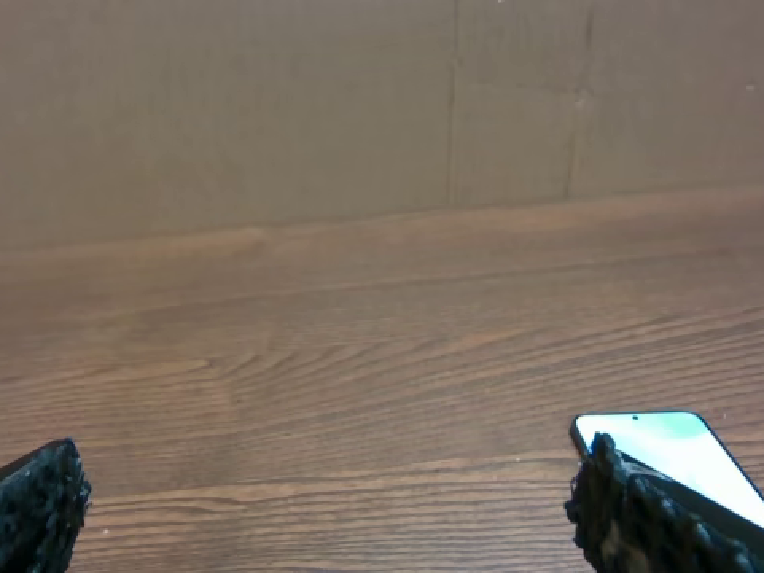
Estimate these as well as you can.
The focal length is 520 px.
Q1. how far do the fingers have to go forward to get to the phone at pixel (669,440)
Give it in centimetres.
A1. 15.1 cm

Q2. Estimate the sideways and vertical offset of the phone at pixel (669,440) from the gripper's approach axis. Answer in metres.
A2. 0.186 m right and 0.132 m down

